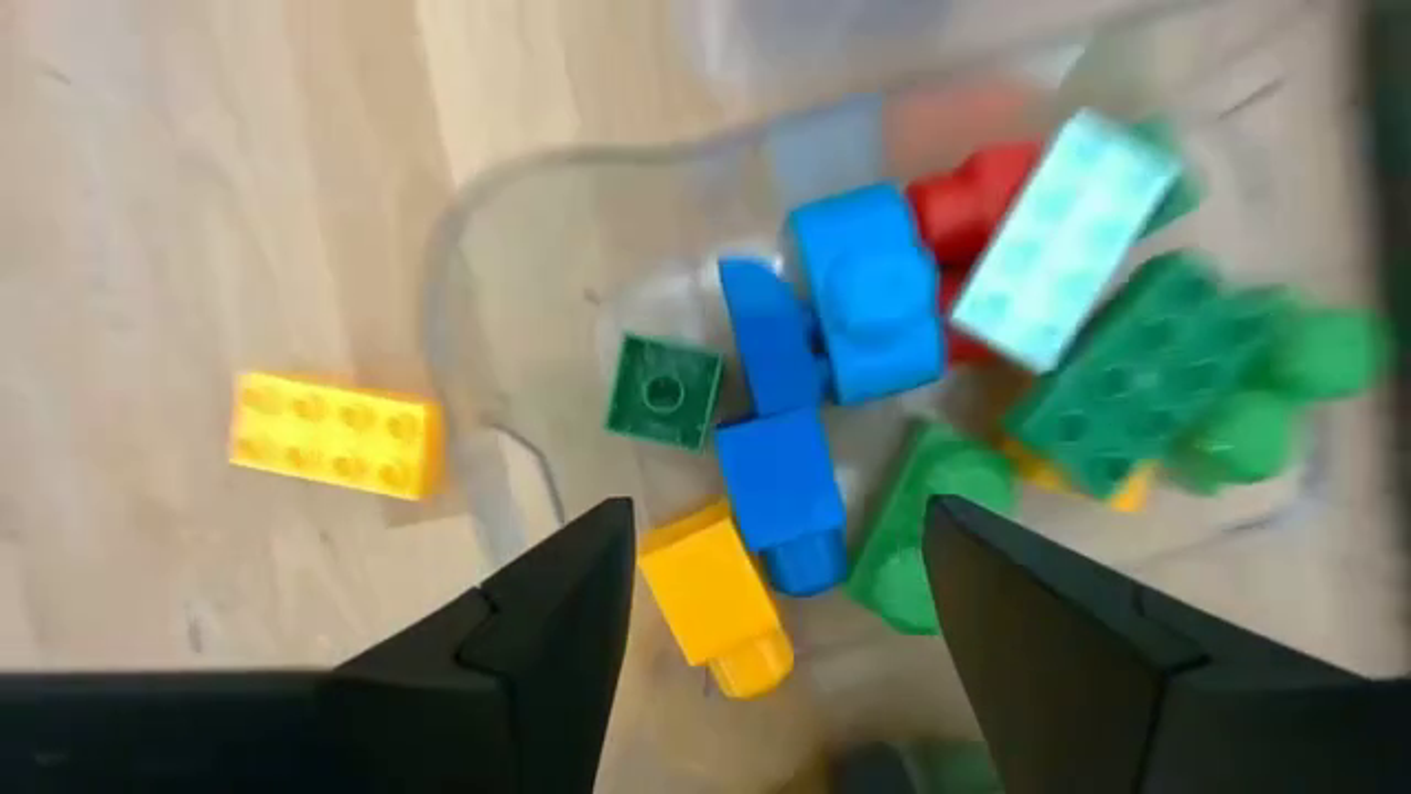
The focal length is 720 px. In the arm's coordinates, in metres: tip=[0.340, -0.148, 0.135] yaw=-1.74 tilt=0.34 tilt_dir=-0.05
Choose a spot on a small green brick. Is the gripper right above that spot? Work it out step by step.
Small green brick: pixel (669, 371)
Where the gripper would land: (760, 455)
Offset right in the picture: about -0.028 m
Offset up in the picture: about 0.025 m
Picture right, in the arm's axes = (cos(yaw), sin(yaw)) = (cos(-1.74), sin(-1.74)) = (-0.168, -0.986)
Picture up, in the arm's axes = (-sin(yaw), cos(yaw)) = (0.986, -0.168)
Move = offset right * picture right + offset up * picture up = -0.028 * (-0.168, -0.986) + 0.025 * (0.986, -0.168) = (0.029, 0.023) m
New position = tip + move = (0.340, -0.148) + (0.029, 0.023) = (0.369, -0.125) m
Length of the move = sqrt(0.029^2 + 0.023^2) = 0.037 m
Lined up (within 0.02 m)? 0.037 >= 0.02, so no
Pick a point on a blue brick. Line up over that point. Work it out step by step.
Blue brick: pixel (869, 265)
Where the gripper would land: (760, 455)
Offset right in the picture: about 0.029 m
Offset up in the picture: about 0.053 m
Picture right, in the arm's axes = (cos(yaw), sin(yaw)) = (cos(-1.74), sin(-1.74)) = (-0.168, -0.986)
Picture up, in the arm's axes = (-sin(yaw), cos(yaw)) = (0.986, -0.168)
Move = offset right * picture right + offset up * picture up = 0.029 * (-0.168, -0.986) + 0.053 * (0.986, -0.168) = (0.047, -0.037) m
New position = tip + move = (0.340, -0.148) + (0.047, -0.037) = (0.387, -0.185) m
Length of the move = sqrt(0.047^2 + (-0.037)^2) = 0.060 m
Lined up already (within 0.02 m)? 0.060 >= 0.02, so no
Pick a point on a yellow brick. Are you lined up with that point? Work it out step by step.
Yellow brick: pixel (340, 437)
Where the gripper would land: (760, 455)
Offset right in the picture: about -0.136 m
Offset up in the picture: about 0.003 m
Picture right, in the arm's axes = (cos(yaw), sin(yaw)) = (cos(-1.74), sin(-1.74)) = (-0.168, -0.986)
Picture up, in the arm's axes = (-sin(yaw), cos(yaw)) = (0.986, -0.168)
Move = offset right * picture right + offset up * picture up = -0.136 * (-0.168, -0.986) + 0.003 * (0.986, -0.168) = (0.026, 0.134) m
New position = tip + move = (0.340, -0.148) + (0.026, 0.134) = (0.366, -0.014) m
Length of the move = sqrt(0.026^2 + 0.134^2) = 0.136 m
Lined up (within 0.02 m)? 0.136 >= 0.02, so no
